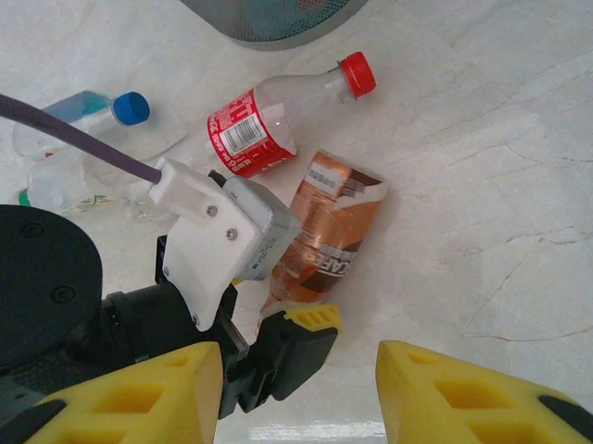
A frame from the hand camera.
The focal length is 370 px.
(1) Estimate the straight-line distance from the gripper tips to the blue cap at column 131, row 108.
Solution: That's about 34.3 cm.
